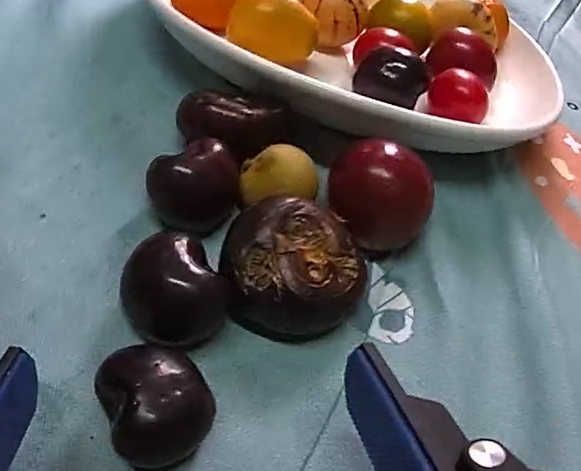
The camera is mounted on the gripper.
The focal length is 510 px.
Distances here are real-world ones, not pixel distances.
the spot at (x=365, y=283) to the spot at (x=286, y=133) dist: 6.6 centimeters
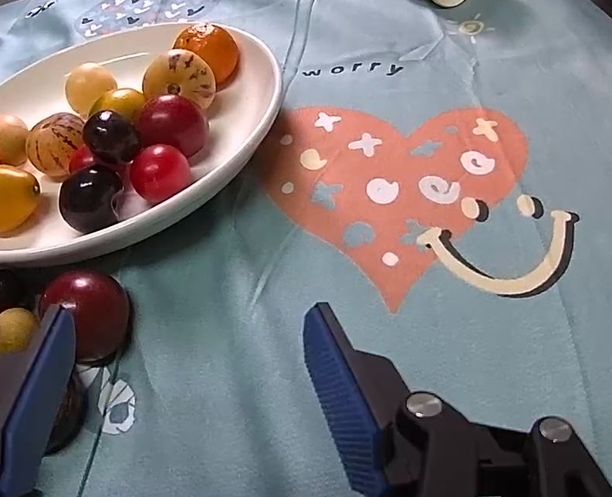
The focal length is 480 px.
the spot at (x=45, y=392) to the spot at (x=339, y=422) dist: 6.3 centimeters
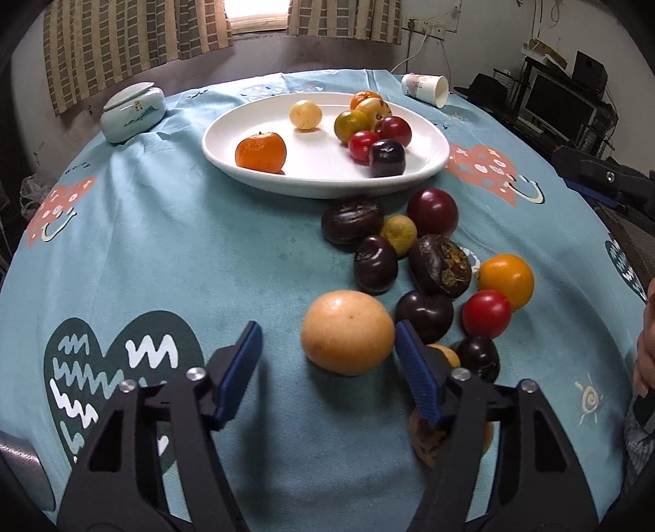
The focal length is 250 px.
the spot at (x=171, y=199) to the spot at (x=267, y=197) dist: 9.1 centimeters
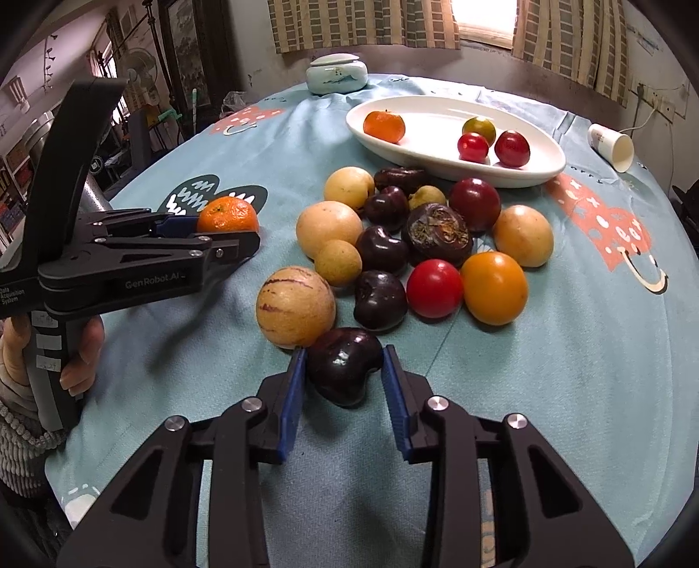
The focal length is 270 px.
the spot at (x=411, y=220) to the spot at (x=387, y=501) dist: 15.2 centimeters
